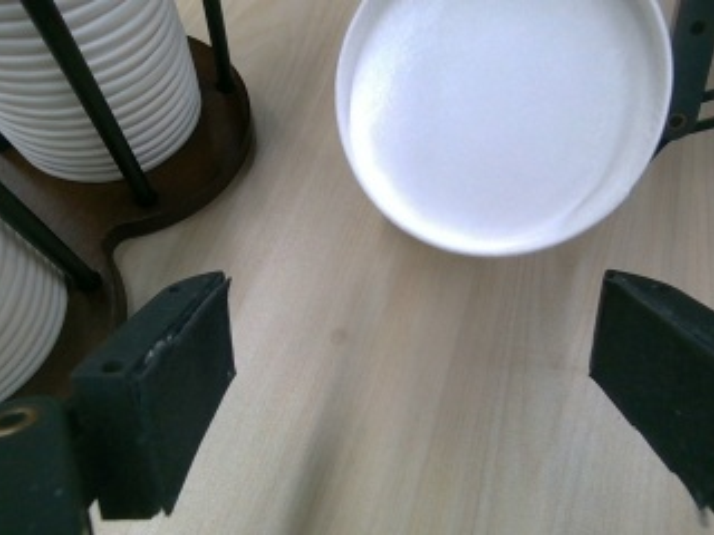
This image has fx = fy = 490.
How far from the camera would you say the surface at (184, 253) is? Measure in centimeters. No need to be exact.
approx. 19 cm
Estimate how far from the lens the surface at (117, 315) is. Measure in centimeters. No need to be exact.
approx. 17 cm
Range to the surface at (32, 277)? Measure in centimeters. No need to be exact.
approx. 15 cm
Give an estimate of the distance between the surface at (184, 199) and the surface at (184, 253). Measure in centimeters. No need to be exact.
approx. 2 cm
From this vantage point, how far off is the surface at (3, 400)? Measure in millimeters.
approx. 150 mm
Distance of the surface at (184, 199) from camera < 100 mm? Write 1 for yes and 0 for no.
0
